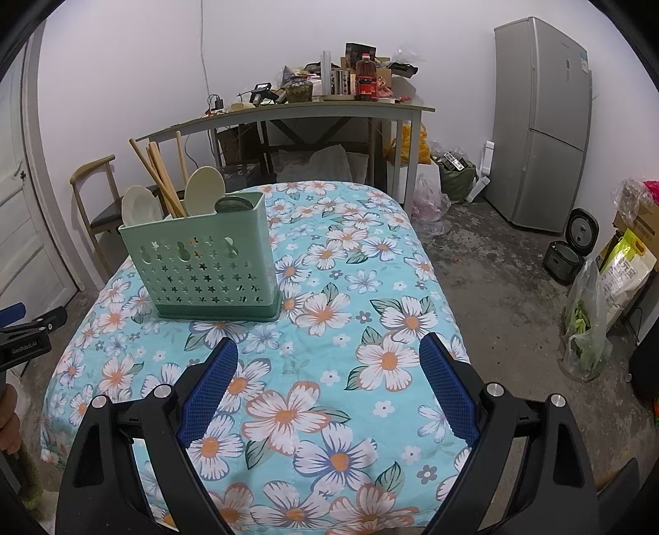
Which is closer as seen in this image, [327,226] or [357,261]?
[357,261]

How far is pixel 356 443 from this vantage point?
0.580 feet

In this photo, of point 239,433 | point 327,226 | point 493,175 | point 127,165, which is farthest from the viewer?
point 493,175

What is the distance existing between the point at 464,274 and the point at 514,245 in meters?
0.587

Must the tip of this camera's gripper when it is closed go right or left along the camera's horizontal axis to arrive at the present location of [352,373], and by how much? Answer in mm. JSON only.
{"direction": "right", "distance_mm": 24}

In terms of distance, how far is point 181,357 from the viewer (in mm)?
247

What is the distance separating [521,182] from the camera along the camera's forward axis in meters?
1.284

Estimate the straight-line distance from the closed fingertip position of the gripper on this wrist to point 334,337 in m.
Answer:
0.144

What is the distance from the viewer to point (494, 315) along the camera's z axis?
89.5cm

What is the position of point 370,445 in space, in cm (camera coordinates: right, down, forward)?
(3.7, 14.5, 17.5)

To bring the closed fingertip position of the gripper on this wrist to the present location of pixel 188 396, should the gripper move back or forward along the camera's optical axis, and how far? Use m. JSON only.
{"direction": "back", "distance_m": 0.061}

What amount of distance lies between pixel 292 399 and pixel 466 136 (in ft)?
7.472

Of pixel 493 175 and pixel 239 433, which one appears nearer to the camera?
pixel 239 433

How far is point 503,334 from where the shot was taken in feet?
2.667

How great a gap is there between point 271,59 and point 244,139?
2.715ft

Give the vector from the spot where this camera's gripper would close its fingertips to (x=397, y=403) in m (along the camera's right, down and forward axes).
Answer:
(0.063, 0.084, 0.074)

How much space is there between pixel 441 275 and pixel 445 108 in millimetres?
1479

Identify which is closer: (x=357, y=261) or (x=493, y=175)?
(x=357, y=261)

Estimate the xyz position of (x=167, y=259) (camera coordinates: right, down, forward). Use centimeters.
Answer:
(-18.1, -1.4, 24.7)

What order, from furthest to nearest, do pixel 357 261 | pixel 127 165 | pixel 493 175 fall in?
pixel 493 175 > pixel 127 165 > pixel 357 261

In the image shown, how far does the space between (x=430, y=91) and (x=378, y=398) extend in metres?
2.174

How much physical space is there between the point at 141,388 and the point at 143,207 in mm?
220

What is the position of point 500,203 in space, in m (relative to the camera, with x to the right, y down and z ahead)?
(1.340, -0.534, 1.574)

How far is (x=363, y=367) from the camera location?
0.777 feet

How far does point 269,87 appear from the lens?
110.4 cm

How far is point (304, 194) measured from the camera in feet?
1.830

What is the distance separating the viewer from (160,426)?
0.051m
